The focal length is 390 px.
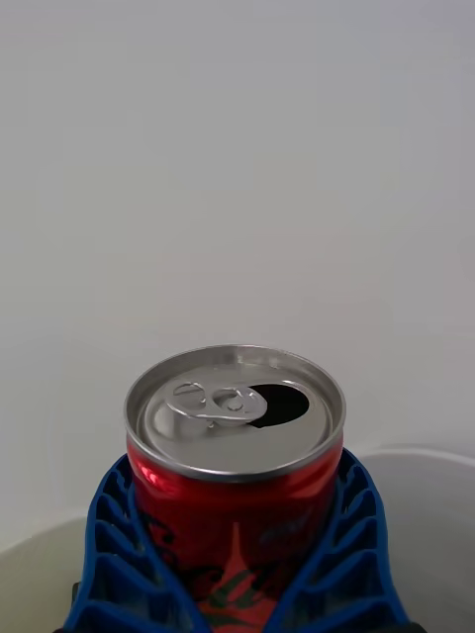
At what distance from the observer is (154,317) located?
1.033 ft

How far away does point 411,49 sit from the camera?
0.26 metres

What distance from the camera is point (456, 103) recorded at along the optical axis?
26.1 cm

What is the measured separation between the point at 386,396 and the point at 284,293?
0.389ft

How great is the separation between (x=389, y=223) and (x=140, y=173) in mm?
189

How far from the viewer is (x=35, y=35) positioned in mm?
279

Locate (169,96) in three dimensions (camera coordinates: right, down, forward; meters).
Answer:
(-0.048, -0.160, 0.279)

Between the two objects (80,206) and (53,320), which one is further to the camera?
(53,320)

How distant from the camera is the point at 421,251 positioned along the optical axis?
0.935 feet

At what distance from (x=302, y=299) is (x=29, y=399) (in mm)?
253

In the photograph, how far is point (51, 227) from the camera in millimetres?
308

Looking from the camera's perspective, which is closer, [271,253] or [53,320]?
[271,253]

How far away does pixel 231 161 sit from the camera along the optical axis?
0.28 metres

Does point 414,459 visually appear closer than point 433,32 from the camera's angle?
No

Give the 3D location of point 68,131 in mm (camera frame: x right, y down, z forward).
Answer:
(-127, -141, 291)

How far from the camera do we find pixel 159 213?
0.30 metres

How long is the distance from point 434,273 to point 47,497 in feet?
1.29
